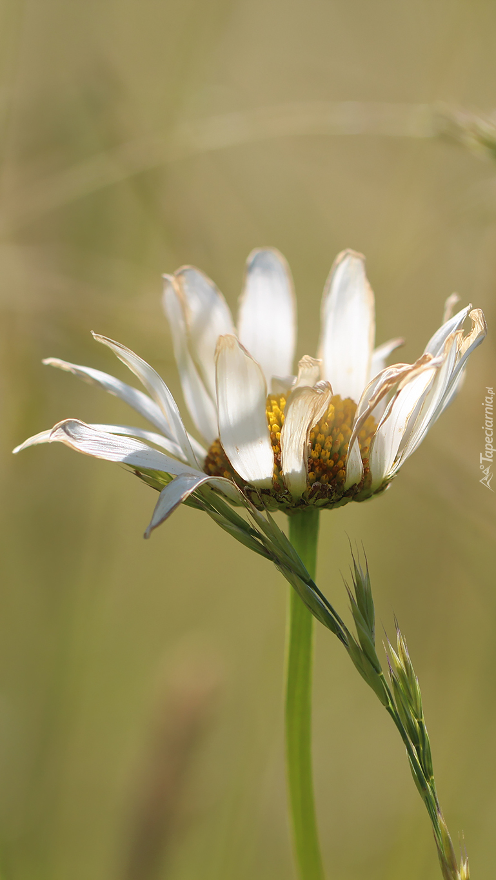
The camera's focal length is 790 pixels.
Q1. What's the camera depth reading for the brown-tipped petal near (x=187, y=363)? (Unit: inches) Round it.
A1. 3 inches

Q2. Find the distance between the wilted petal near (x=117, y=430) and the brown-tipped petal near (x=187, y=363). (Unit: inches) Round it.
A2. 1 inch

